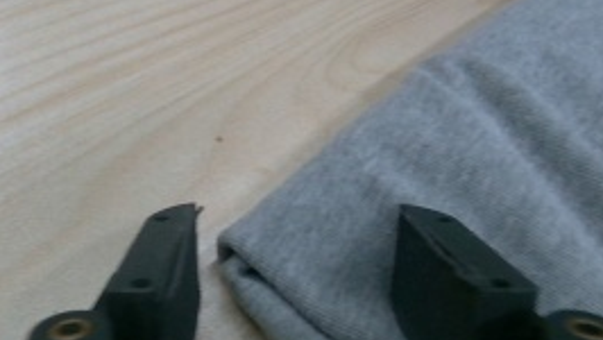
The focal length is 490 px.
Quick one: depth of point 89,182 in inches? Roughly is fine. 5 inches.
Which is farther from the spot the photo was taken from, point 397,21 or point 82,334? Point 397,21.
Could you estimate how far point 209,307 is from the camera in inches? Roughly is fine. 4 inches.
